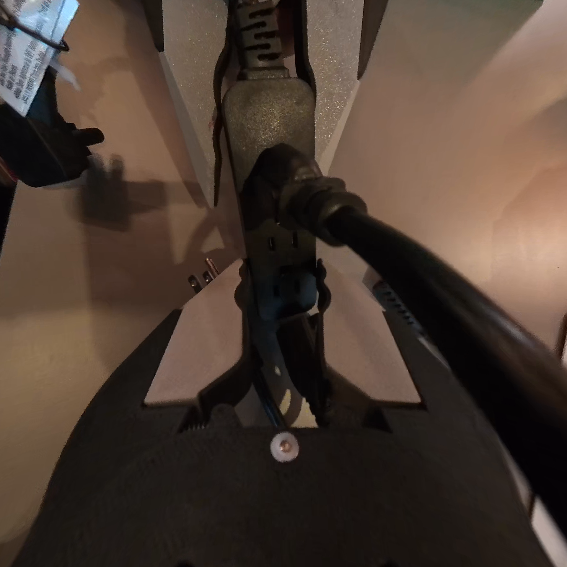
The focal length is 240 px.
Operator: At what distance from the camera does the strip at pixel column 270, row 116 appear (inches)? Just the number.
Robot: 3.8
Operator: Check: the point at column 115, row 285 nearer than 4 inches to camera? (yes/no)
Robot: no
Operator: How far from the camera would you say the point at column 253, row 68 is (inches)? Just the number.
Robot: 3.7
Operator: Roughly how far is the point at column 159, row 406 from the strip at pixel column 270, row 116 in the actual scene (inches)? Just the number.
Robot: 4.3
Operator: For this image, is the camera closer to the point at column 516, row 426 or not, when compared with the point at column 159, row 406? (yes/no)
Robot: yes
Operator: Checking: how far is the point at column 516, row 426 from the point at column 253, row 68 (inches)? Just the number.
Robot: 5.1
